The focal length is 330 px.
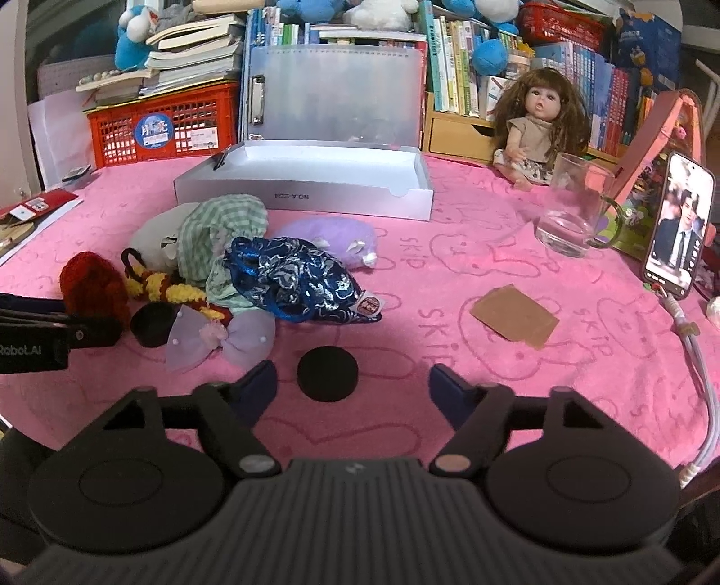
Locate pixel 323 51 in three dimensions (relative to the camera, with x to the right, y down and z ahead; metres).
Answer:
(-0.059, -0.429, 0.503)

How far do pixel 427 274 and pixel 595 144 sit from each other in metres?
0.690

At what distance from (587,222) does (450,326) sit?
23.1cm

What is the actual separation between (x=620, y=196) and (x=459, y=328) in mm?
313

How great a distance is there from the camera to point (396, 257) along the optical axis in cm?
28.4

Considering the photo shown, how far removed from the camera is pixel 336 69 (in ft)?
1.717

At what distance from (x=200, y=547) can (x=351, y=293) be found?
15.9cm

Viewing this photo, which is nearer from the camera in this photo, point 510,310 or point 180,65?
point 510,310

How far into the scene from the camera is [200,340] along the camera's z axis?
18.2cm

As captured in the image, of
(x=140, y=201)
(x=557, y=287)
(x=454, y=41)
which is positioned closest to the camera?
(x=557, y=287)

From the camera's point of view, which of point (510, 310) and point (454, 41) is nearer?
point (510, 310)

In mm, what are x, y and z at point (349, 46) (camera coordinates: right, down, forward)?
(-11, -438, 501)

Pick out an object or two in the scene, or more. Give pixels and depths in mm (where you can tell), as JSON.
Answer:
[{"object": "open white box", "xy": [315, 180]}, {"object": "lilac bow", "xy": [221, 338], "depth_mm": 178}, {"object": "blue patterned pouch", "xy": [297, 279], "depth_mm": 167}, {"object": "black round disc", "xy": [327, 374], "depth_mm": 175}]

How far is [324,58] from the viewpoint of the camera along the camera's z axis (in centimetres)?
51.1

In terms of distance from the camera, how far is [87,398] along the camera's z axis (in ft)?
0.478

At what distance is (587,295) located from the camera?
0.255 metres

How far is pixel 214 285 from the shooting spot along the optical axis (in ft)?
0.623

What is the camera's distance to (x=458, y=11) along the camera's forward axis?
1.602ft
